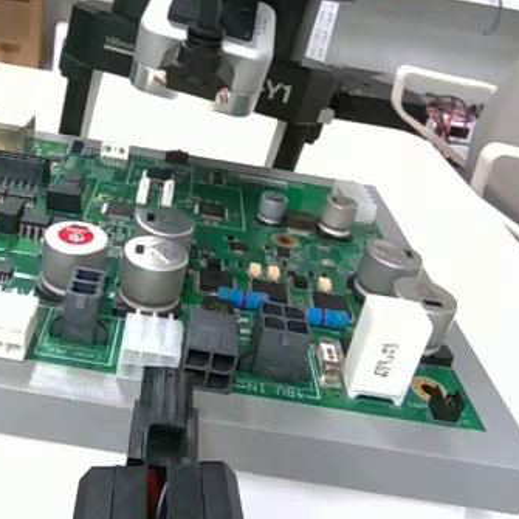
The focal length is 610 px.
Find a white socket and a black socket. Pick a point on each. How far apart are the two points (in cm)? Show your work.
White socket: at (155, 344), depth ≈ 14.2 cm
Black socket: at (213, 347), depth ≈ 13.8 cm
Difference across the image ≈ 1.3 cm
Depth difference = 14.2 - 13.8 = 0.4 cm
Straight-line distance = √(difference across the image² + depth difference²) = √(1.3² + 0.4²) = 1.4 cm
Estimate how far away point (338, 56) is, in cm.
267.5
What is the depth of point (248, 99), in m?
0.179
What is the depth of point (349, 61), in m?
2.686
